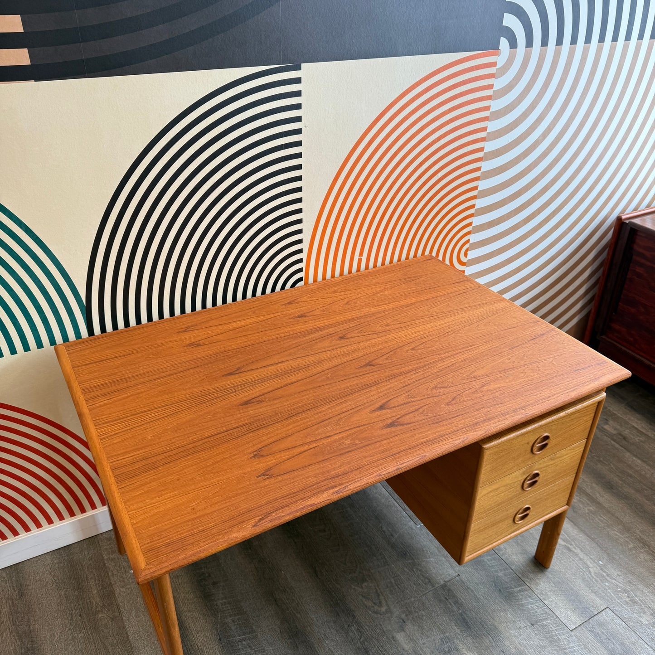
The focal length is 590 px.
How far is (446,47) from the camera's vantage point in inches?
68.3

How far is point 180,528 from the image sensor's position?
3.33 feet

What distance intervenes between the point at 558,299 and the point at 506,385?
1328 mm

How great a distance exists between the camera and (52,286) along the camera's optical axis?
1.50 meters

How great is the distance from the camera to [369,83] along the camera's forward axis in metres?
1.67

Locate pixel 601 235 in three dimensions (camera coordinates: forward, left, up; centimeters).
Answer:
(248, -115, 39)

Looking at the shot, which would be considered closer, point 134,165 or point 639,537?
point 134,165

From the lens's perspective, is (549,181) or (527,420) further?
(549,181)

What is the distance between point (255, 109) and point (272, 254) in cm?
42

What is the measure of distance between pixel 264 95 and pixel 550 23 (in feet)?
3.27

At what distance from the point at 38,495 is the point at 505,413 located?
1.34 meters

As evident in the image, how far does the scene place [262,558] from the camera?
176 centimetres

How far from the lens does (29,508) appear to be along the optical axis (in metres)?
1.73

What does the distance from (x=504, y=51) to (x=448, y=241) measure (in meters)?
0.62

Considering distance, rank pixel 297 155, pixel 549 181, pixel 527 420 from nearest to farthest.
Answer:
1. pixel 527 420
2. pixel 297 155
3. pixel 549 181

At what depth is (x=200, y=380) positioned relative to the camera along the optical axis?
4.47 feet

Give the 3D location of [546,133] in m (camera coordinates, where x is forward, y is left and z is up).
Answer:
(2.09, -0.77, 0.68)

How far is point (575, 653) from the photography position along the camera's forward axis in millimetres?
1506

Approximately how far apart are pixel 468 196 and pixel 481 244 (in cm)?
21

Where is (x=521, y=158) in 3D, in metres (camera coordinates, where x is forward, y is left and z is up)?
(2.08, -0.68, 0.59)

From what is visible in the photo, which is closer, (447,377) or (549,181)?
(447,377)

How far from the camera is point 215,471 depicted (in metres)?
1.12

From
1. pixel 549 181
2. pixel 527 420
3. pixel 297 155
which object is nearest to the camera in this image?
pixel 527 420
